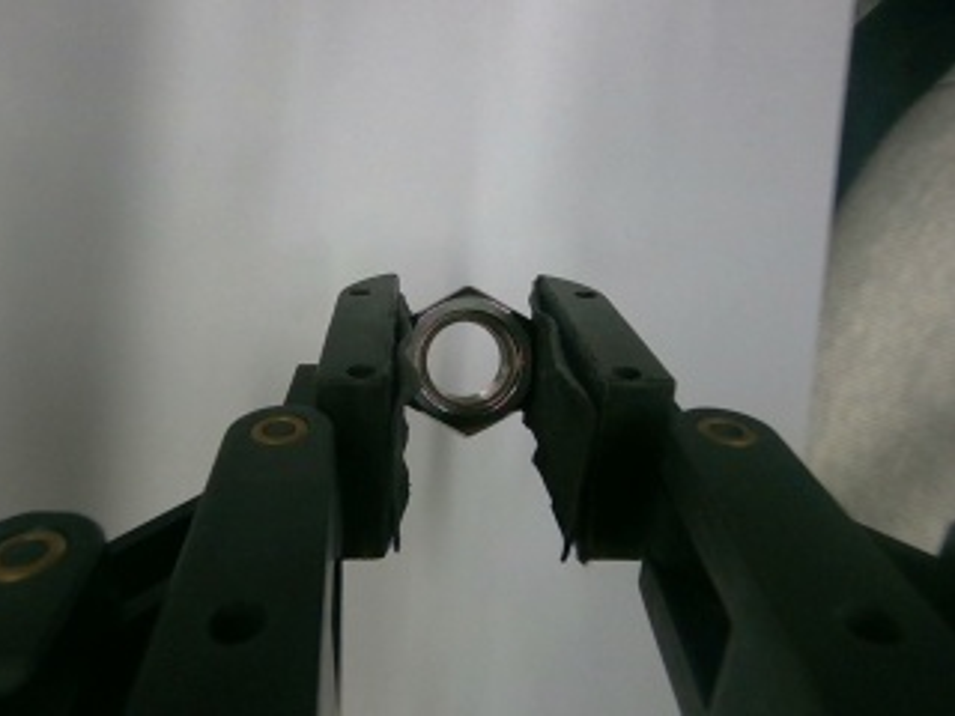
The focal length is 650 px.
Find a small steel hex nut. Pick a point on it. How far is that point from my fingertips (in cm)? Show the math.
Where the fingertips would meet: pixel (452, 330), depth ≈ 10.8 cm
Small steel hex nut: pixel (473, 410), depth ≈ 10.2 cm
Ahead = object depth − fingertip depth = 10.2 − 10.8 = -0.6 cm
Right of the fingertips ≈ 0.3 cm
Down from the fingertips ≈ 1.3 cm
Distance = √(ahead² + right² + down²) = √((-0.6)² + 0.3² + 1.3²) = 1.5 cm
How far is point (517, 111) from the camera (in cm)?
14.1
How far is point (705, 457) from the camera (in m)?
0.071
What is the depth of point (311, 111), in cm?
13.7
